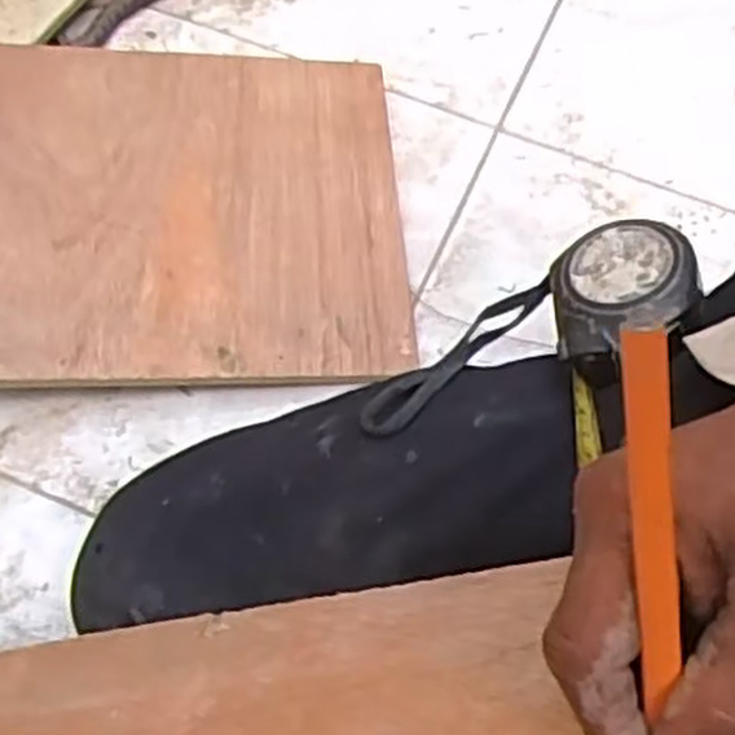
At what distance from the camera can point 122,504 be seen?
0.48 meters

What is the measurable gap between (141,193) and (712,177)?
1.384ft

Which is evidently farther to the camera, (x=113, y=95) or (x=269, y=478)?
(x=113, y=95)

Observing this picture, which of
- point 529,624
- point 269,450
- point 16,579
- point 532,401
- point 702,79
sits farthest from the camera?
point 702,79

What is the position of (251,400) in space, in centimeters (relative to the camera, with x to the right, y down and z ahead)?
(-7.5, 2.1, 63.2)

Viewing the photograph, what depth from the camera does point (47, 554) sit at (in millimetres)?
566

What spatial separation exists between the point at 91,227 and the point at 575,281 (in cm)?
36.1

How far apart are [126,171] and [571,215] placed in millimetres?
318

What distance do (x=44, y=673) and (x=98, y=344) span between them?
0.22 metres

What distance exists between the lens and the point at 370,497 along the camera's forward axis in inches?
15.55

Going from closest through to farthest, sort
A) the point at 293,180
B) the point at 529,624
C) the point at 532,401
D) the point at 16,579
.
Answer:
the point at 529,624 < the point at 532,401 < the point at 16,579 < the point at 293,180

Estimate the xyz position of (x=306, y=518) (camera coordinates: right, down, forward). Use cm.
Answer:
(-2.6, 6.3, 40.7)

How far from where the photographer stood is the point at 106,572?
460 millimetres

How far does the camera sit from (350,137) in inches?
27.57

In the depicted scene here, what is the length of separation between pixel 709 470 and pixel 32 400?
0.46 metres

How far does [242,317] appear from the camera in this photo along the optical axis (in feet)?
2.04

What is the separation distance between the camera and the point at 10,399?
2.003ft

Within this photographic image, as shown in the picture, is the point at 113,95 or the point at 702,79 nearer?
the point at 113,95

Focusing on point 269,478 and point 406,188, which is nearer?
point 269,478

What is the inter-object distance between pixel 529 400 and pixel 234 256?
303mm

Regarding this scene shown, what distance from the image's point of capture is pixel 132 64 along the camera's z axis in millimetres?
696

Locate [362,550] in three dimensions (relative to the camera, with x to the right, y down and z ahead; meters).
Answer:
(-0.002, 0.073, 0.390)

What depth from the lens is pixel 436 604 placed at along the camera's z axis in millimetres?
371
